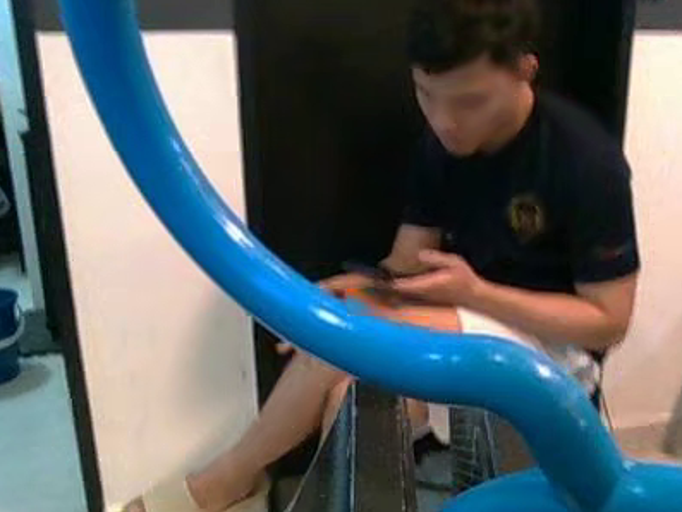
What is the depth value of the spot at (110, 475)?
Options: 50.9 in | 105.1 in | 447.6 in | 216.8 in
50.9 in
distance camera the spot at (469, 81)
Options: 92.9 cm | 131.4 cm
92.9 cm
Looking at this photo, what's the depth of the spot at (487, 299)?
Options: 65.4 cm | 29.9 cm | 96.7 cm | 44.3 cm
96.7 cm
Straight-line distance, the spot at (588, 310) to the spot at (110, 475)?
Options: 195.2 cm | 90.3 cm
90.3 cm
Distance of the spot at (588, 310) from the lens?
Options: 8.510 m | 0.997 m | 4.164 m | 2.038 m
0.997 m
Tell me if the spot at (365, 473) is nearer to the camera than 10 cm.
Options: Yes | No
Yes
